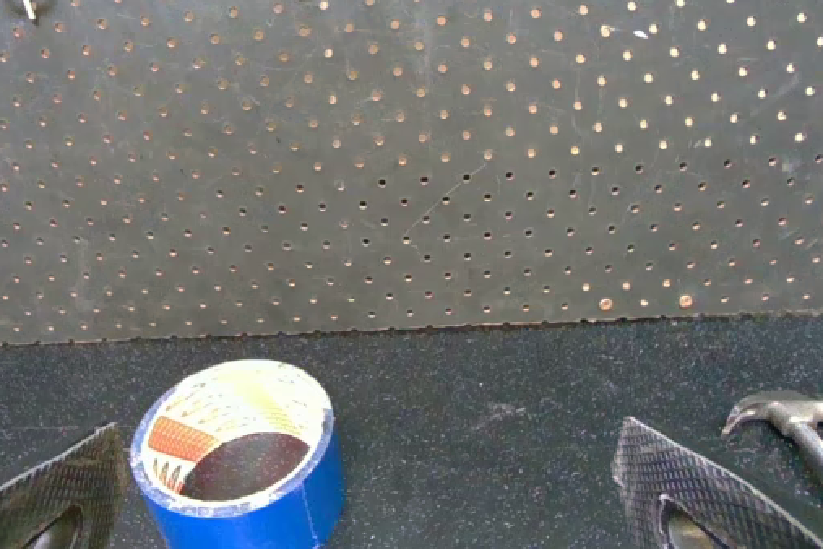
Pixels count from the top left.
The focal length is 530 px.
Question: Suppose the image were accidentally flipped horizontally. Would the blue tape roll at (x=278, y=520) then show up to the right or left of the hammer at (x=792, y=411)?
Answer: right

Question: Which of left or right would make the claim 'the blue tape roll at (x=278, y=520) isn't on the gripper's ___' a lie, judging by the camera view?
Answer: left

